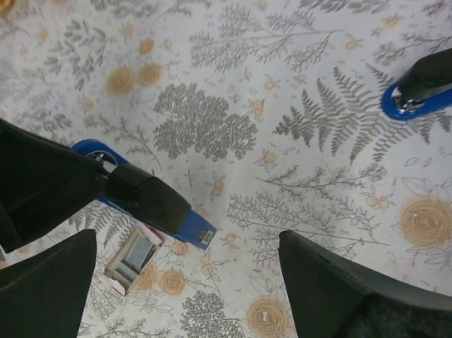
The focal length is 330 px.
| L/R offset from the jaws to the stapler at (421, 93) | Right: 188 millimeters. |
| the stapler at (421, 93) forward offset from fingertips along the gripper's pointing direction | 152 millimeters. |
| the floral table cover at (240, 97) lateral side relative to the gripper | Right. |
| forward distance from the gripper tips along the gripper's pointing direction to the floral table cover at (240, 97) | 235 millimeters. |
